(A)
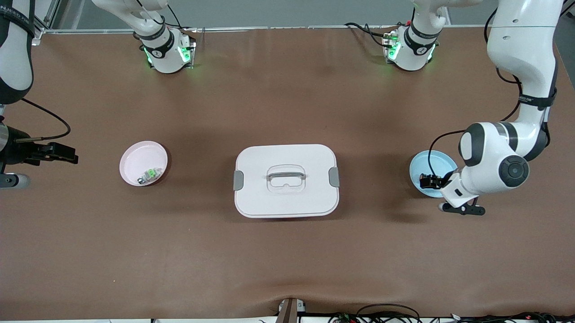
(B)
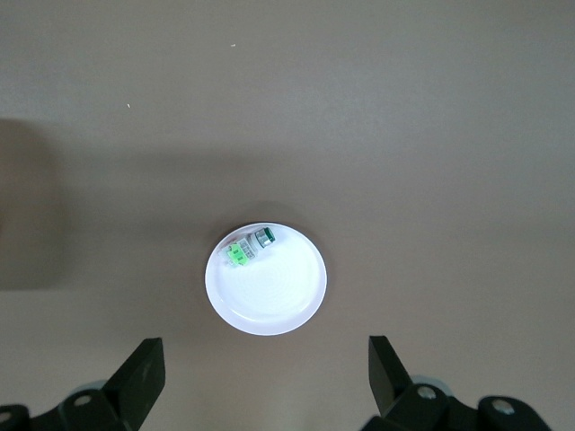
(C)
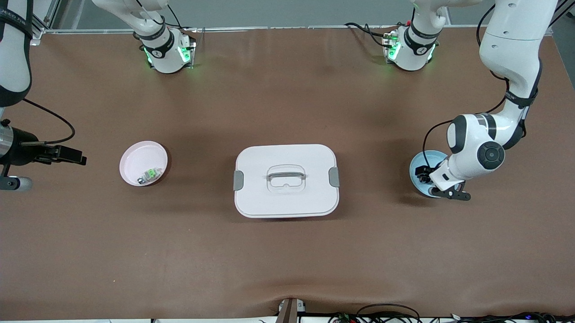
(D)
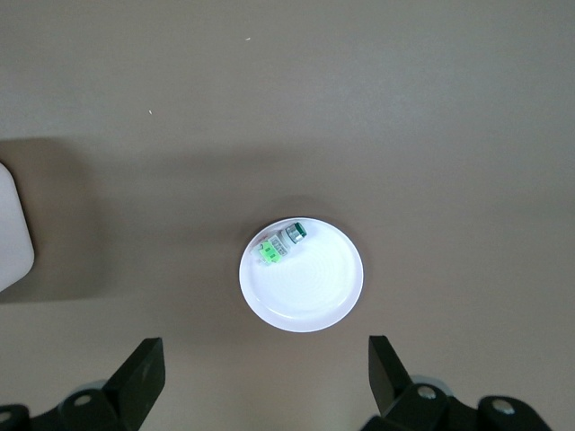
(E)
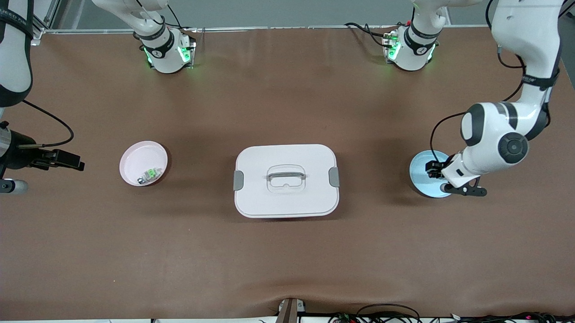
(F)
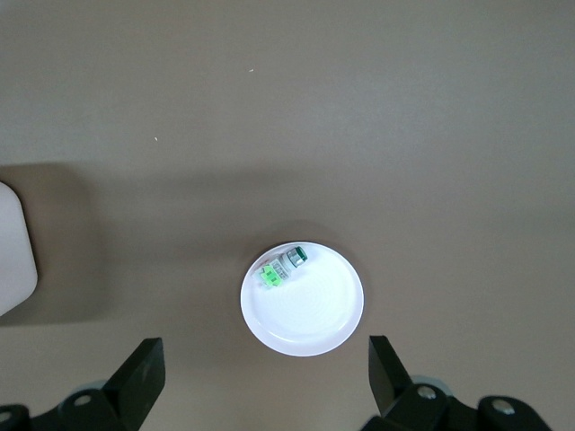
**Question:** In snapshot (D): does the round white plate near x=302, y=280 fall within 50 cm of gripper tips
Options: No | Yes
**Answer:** Yes

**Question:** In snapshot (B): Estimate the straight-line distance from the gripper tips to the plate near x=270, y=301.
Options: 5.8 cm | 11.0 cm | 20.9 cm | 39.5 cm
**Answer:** 39.5 cm

